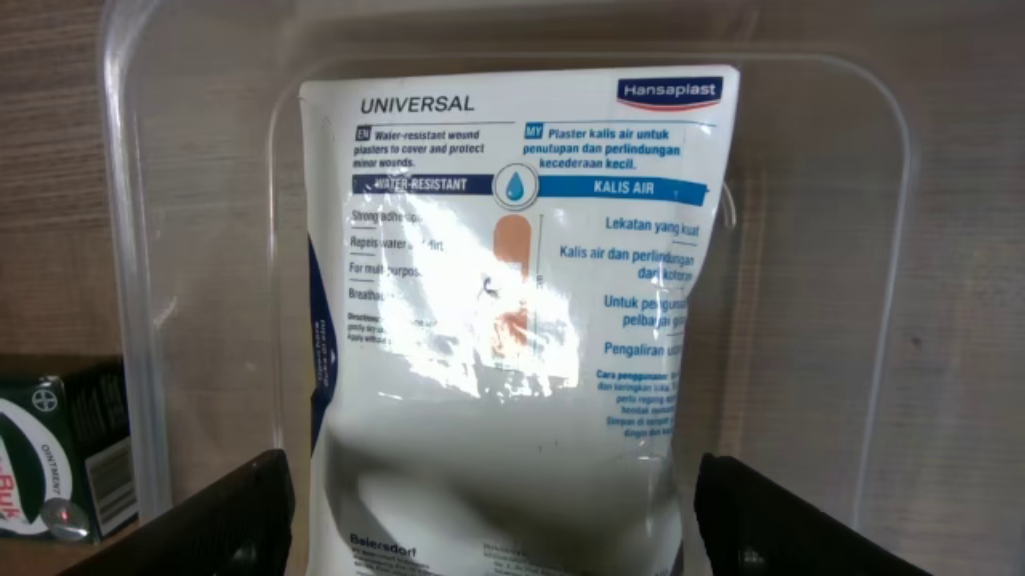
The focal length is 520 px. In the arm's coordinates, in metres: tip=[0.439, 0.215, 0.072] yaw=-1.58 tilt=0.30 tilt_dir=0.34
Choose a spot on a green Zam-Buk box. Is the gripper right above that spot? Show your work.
Green Zam-Buk box: pixel (66, 445)
Where the gripper would land: (509, 463)
Offset right in the picture: about -0.159 m
Offset up in the picture: about -0.031 m, after correcting for the viewing angle (in raw pixels, the point is above the landing spot)
Picture right, in the arm's axes = (cos(yaw), sin(yaw)) = (cos(-1.58), sin(-1.58)) = (-0.009, -1.000)
Picture up, in the arm's axes = (-sin(yaw), cos(yaw)) = (1.000, -0.009)
Move = offset right * picture right + offset up * picture up = -0.159 * (-0.009, -1.000) + (-0.031) * (1.000, -0.009) = (-0.030, 0.159) m
New position = tip + move = (0.439, 0.215) + (-0.030, 0.159) = (0.409, 0.374) m
Length of the move = sqrt((-0.030)^2 + 0.159^2) = 0.162 m
Lined up (within 0.02 m)? 0.162 >= 0.02, so no
